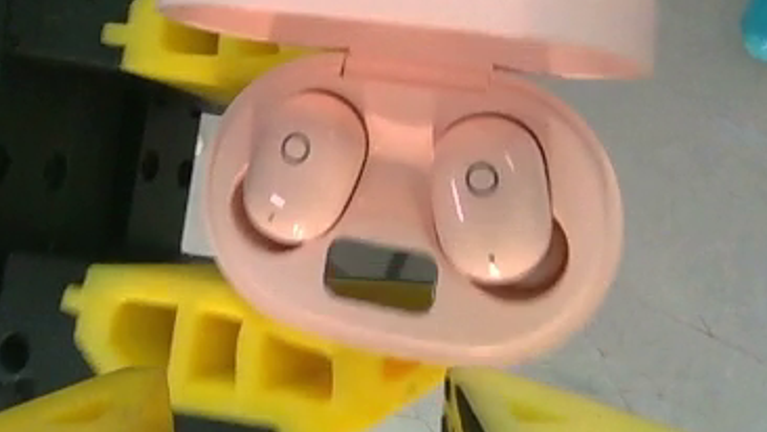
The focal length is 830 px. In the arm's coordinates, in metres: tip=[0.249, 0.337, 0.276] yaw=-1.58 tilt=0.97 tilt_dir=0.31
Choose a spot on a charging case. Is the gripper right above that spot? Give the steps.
Charging case: pixel (401, 189)
Where the gripper would land: (401, 426)
Offset right in the picture ≈ 0.009 m
Offset up in the picture ≈ 0.028 m
Picture right, in the arm's axes = (cos(yaw), sin(yaw)) = (cos(-1.58), sin(-1.58)) = (-0.009, -1.000)
Picture up, in the arm's axes = (-sin(yaw), cos(yaw)) = (1.000, -0.009)
Move = offset right * picture right + offset up * picture up = 0.009 * (-0.009, -1.000) + 0.028 * (1.000, -0.009) = (0.028, -0.009) m
New position = tip + move = (0.249, 0.337) + (0.028, -0.009) = (0.277, 0.328) m
Distance to move = sqrt(0.028^2 + (-0.009)^2) = 0.029 m
Lined up (within 0.02 m)? 0.029 >= 0.02, so no
